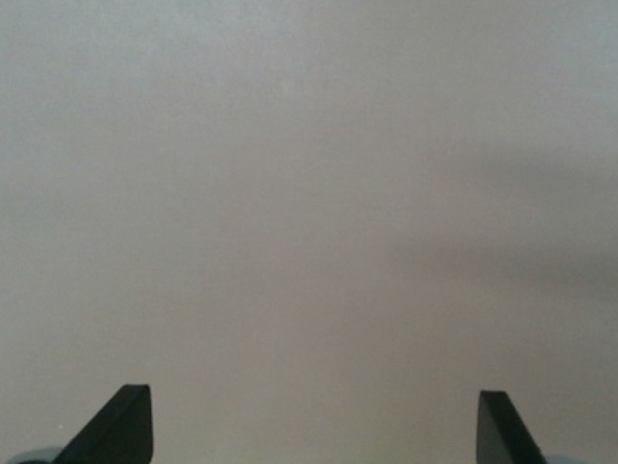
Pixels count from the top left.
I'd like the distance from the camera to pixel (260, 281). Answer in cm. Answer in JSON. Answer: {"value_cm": 62.1}
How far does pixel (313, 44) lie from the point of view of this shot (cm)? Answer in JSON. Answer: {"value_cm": 54.6}
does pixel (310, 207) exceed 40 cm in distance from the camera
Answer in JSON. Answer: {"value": true}
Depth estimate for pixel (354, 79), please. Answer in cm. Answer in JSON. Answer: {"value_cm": 55.0}
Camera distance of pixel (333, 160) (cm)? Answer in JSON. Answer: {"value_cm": 57.5}
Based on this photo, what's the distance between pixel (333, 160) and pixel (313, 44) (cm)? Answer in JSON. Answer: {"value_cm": 11.7}
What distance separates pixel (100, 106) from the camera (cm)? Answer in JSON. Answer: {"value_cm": 58.9}
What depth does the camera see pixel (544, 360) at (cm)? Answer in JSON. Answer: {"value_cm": 60.7}
